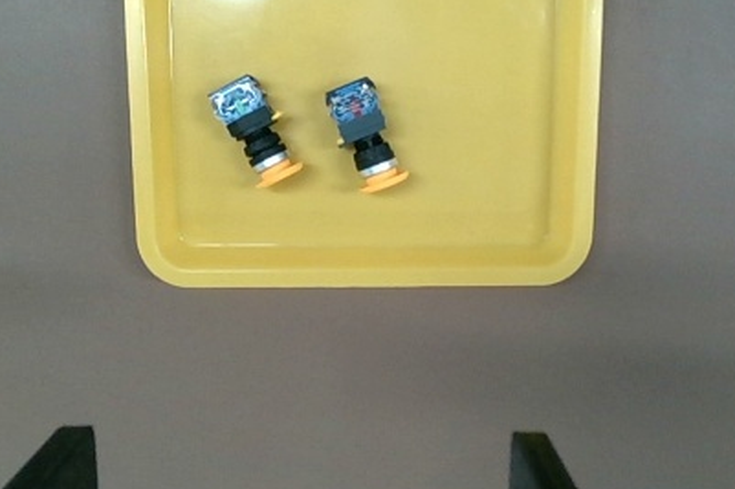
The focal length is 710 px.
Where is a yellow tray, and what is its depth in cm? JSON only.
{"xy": [468, 11], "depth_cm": 52.0}
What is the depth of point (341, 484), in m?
0.575
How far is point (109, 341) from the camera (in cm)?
55.8
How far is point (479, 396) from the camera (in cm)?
56.3
